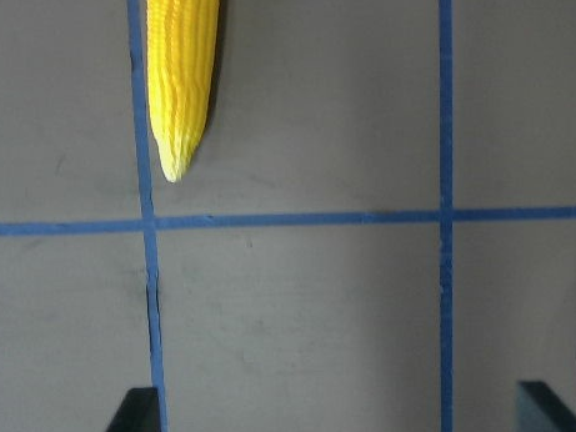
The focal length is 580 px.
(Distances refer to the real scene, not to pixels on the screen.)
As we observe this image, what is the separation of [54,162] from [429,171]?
302 mm

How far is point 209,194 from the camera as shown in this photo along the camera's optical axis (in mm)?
468

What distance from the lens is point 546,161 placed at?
449mm

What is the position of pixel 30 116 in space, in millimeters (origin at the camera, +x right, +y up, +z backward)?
(-208, 80, -464)

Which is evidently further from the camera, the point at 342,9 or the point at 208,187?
the point at 208,187

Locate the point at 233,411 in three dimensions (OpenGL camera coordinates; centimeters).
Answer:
(-4.7, -16.6, -50.0)

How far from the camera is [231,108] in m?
0.455

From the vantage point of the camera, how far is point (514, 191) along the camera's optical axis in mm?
454

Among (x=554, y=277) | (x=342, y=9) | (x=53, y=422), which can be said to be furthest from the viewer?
(x=53, y=422)

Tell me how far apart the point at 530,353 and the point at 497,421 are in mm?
64

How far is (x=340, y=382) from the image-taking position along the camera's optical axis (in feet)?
1.608

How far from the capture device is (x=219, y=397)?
49.8 cm

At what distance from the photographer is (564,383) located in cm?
47.9

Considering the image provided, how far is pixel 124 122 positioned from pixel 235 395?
9.65 inches

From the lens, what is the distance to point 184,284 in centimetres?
48.2

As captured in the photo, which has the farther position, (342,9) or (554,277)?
(554,277)

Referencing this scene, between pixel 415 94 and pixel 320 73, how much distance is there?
7.6 cm

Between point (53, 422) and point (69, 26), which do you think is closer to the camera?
point (69, 26)

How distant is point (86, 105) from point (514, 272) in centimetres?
36.8

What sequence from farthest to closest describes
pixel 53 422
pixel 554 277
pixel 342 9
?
pixel 53 422 → pixel 554 277 → pixel 342 9

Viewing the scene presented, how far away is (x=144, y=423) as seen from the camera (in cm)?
13.3

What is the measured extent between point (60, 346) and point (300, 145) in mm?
266

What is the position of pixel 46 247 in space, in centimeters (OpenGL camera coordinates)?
(-20.0, -2.6, -48.2)
